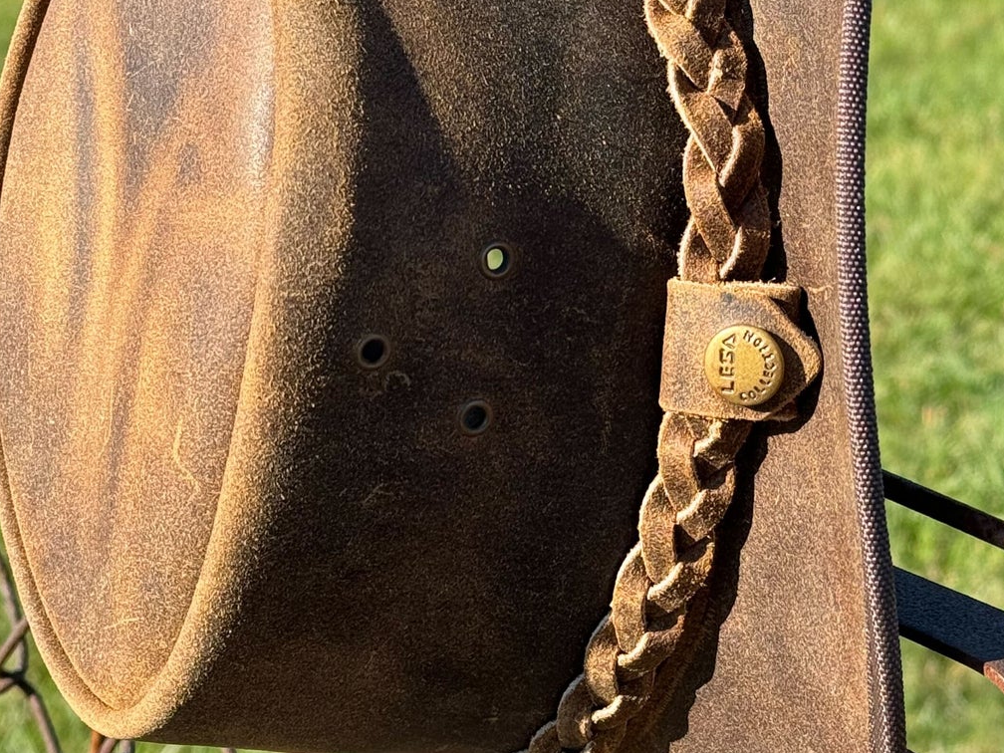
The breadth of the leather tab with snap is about 34 mm.
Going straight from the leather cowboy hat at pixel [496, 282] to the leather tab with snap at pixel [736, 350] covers 55 mm.
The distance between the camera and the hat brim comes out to 635 mm.
